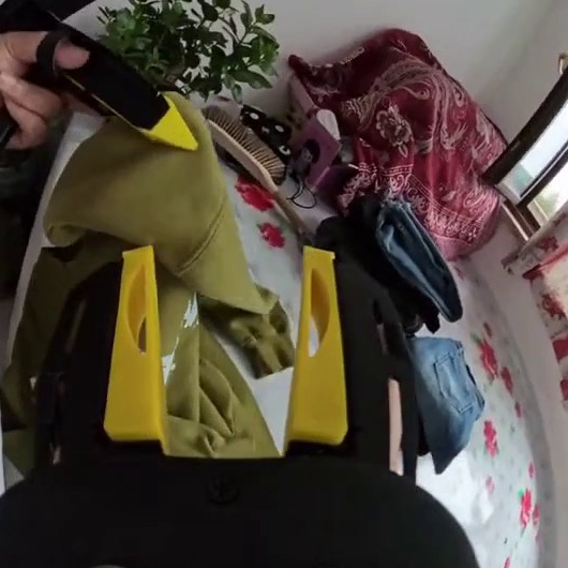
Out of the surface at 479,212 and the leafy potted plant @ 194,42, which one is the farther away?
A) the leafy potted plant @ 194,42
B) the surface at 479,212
B

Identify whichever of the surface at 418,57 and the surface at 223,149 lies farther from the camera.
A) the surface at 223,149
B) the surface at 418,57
B

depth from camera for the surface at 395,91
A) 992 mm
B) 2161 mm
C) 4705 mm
A

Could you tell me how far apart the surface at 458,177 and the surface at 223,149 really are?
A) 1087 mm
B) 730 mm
A

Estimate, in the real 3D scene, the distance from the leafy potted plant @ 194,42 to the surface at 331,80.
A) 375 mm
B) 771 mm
B

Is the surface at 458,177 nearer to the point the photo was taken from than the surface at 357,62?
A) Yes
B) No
B

